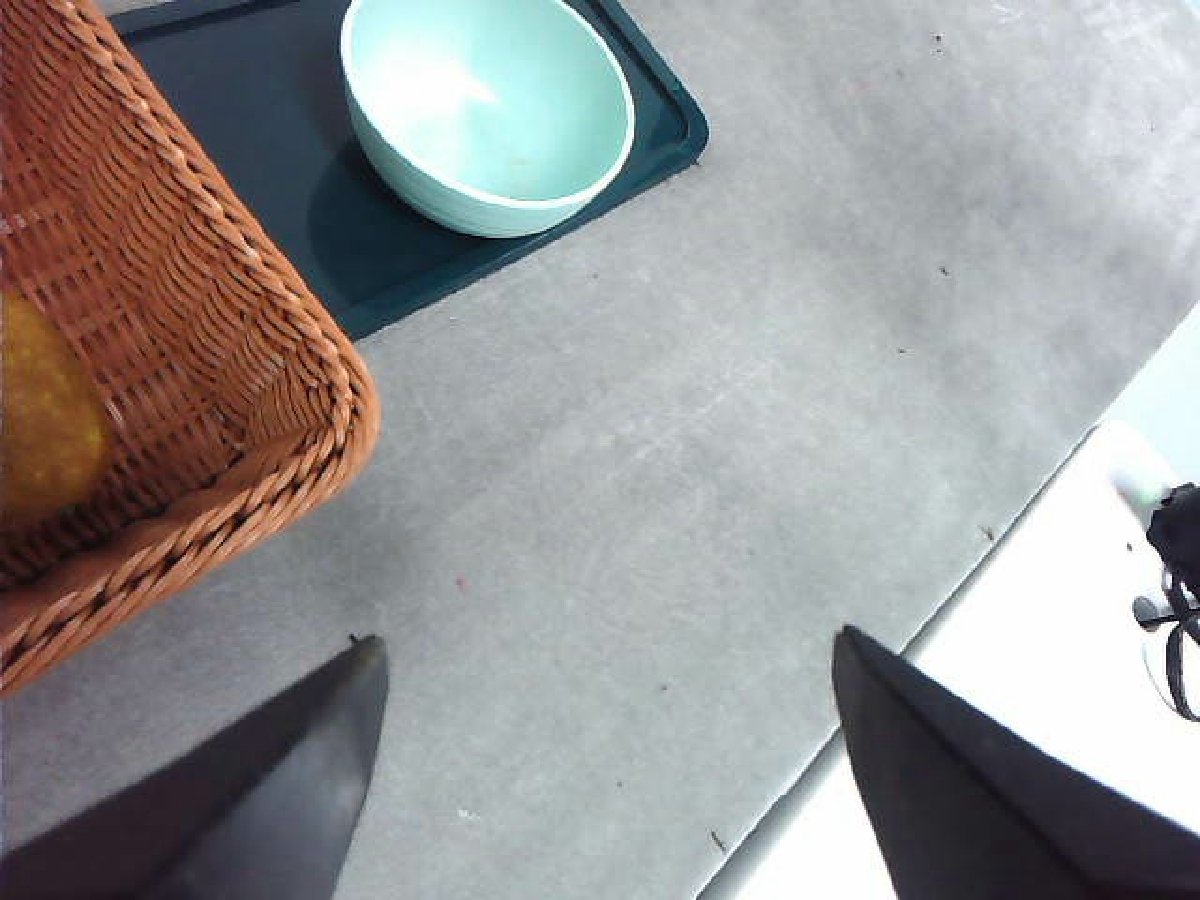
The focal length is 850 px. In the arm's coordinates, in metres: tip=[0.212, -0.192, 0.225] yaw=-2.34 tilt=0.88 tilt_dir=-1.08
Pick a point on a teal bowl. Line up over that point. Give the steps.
Teal bowl: pixel (492, 107)
Spot straight below the gripper: (415, 786)
Error right in the picture ≈ 0.003 m
Error up in the picture ≈ 0.296 m
Picture right, in the arm's axes = (cos(yaw), sin(yaw)) = (cos(-2.34), sin(-2.34)) = (-0.696, -0.718)
Picture up, in the arm's axes = (-sin(yaw), cos(yaw)) = (0.718, -0.696)
Move = error right · picture right + error up · picture up = 0.003 · (-0.696, -0.718) + 0.296 · (0.718, -0.696) = (0.210, -0.208) m
Target = tip + move = (0.212, -0.192) + (0.210, -0.208) = (0.422, -0.400) m
Distance to move = √(0.210² + (-0.208)²) = 0.296 m
Lined up to begin with (within 0.02 m)? 0.296 ≥ 0.02, so no
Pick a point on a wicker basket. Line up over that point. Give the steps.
Wicker basket: pixel (188, 338)
Spot straight below the gripper: (415, 786)
Error right in the picture ≈ -0.097 m
Error up in the picture ≈ 0.142 m
Picture right, in the arm's axes = (cos(yaw), sin(yaw)) = (cos(-2.34), sin(-2.34)) = (-0.696, -0.718)
Picture up, in the arm's axes = (-sin(yaw), cos(yaw)) = (0.718, -0.696)
Move = error right · picture right + error up · picture up = -0.097 · (-0.696, -0.718) + 0.142 · (0.718, -0.696) = (0.169, -0.029) m
Target = tip + move = (0.212, -0.192) + (0.169, -0.029) = (0.381, -0.221) m
Distance to move = √(0.169² + (-0.029)²) = 0.171 m
Lined up to begin with (within 0.02 m)? 0.171 ≥ 0.02, so no
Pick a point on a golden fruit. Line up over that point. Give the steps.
Golden fruit: pixel (42, 428)
Spot straight below the gripper: (415, 786)
Error right in the picture ≈ -0.122 m
Error up in the picture ≈ 0.087 m
Picture right, in the arm's axes = (cos(yaw), sin(yaw)) = (cos(-2.34), sin(-2.34)) = (-0.696, -0.718)
Picture up, in the arm's axes = (-sin(yaw), cos(yaw)) = (0.718, -0.696)
Move = error right · picture right + error up · picture up = -0.122 · (-0.696, -0.718) + 0.087 · (0.718, -0.696) = (0.147, 0.027) m
Target = tip + move = (0.212, -0.192) + (0.147, 0.027) = (0.359, -0.165) m
Distance to move = √(0.147² + 0.027²) = 0.149 m
Lined up to begin with (within 0.02 m)? 0.149 ≥ 0.02, so no
